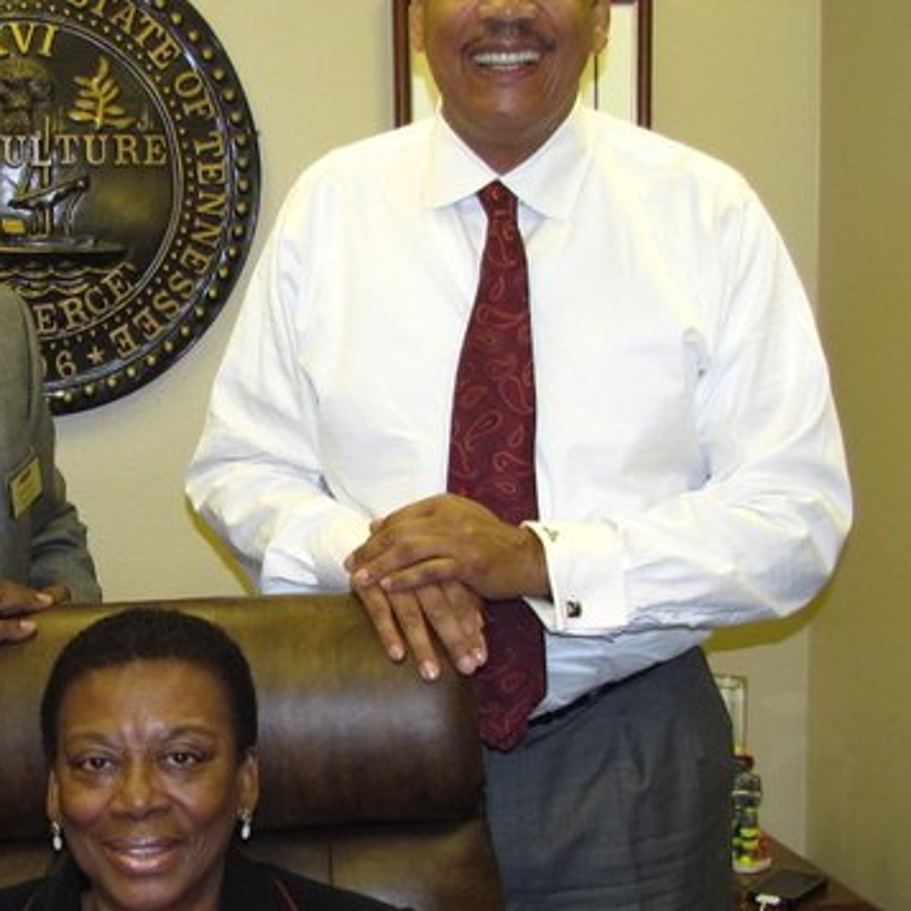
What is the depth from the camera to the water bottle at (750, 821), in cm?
265.6
